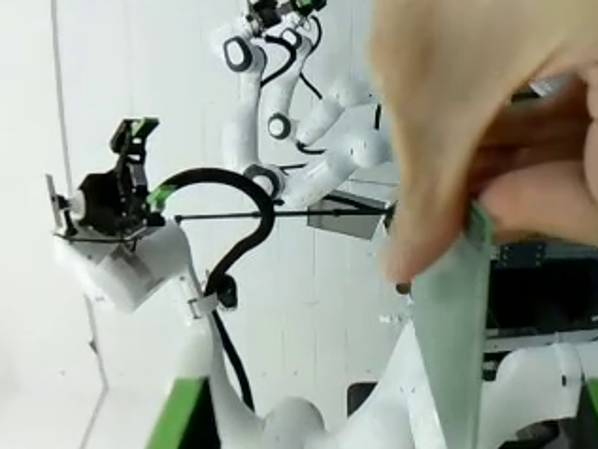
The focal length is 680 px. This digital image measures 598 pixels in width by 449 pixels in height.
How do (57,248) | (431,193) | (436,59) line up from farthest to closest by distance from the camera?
(57,248)
(431,193)
(436,59)

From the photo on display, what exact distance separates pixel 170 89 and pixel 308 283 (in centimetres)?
122.2

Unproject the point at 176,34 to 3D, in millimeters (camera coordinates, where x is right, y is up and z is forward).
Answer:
(-599, 895, 3100)

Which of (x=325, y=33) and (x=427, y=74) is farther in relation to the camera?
(x=325, y=33)

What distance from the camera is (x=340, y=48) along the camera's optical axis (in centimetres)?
320.5

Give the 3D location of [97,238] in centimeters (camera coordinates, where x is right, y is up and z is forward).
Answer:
(-27.5, -2.0, 88.9)

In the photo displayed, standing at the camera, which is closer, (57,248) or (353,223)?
(57,248)

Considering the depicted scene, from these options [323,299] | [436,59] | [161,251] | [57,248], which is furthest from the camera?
[323,299]

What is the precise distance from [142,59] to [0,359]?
1.993 m

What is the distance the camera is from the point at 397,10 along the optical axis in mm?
167

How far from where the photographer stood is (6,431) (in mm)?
3443

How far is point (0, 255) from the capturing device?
11.459 feet

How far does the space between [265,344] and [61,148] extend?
4.935ft

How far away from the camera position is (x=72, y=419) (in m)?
3.579

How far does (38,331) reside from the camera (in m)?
3.667

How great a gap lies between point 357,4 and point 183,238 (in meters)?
2.398

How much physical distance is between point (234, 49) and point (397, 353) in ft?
4.033

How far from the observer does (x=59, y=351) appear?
3.716 m

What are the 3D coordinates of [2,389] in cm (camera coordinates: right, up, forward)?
(-183.2, -100.3, 378.8)

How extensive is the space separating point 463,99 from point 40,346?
393.5 cm

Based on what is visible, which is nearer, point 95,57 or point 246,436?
point 246,436

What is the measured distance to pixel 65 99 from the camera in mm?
3198

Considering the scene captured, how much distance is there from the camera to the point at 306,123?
2.793 meters
